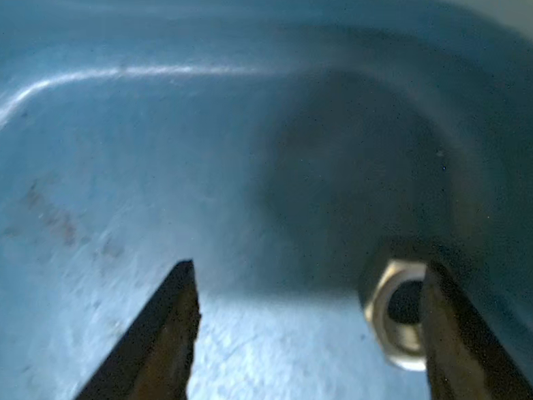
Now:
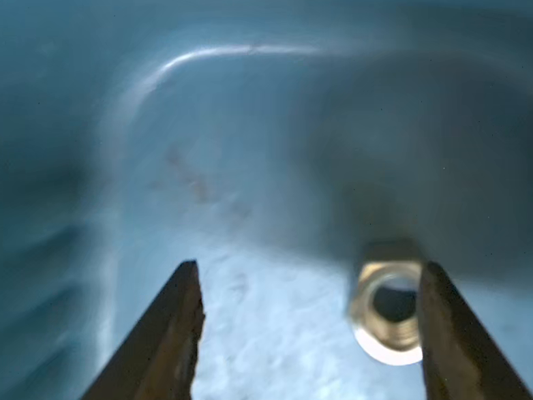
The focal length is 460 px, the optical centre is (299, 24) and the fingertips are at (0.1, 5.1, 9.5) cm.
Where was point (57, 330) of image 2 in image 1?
out of view
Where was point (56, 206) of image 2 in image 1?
out of view
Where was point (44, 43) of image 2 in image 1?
out of view
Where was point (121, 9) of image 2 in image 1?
out of view
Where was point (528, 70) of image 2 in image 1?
[412, 83]
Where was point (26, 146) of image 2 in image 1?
out of view
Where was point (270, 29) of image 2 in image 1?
[138, 50]
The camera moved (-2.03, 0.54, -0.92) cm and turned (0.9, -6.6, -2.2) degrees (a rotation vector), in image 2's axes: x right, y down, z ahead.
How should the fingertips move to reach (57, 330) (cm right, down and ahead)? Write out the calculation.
Match in image 1: out of view, so can't triangulate
Depth by eye ≈ 13.1 cm
Right of the camera ≈ -6.9 cm
Down from the camera ≈ 8.1 cm
Offset = (right, down, depth) - fingertips = (-6.9, 8.1, 13.1) - (0.1, 5.1, 9.5) = (-7.0, 3.0, 3.6) cm
Between the fingers? no
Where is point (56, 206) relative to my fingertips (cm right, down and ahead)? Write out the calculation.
Match in image 1: out of view, so can't triangulate
Depth by eye ≈ 13.0 cm
Right of the camera ≈ -6.9 cm
Down from the camera ≈ 4.8 cm
Offset = (right, down, depth) - fingertips = (-6.9, 4.8, 13.0) - (0.1, 5.1, 9.5) = (-7.0, -0.3, 3.5) cm
Between the fingers? no
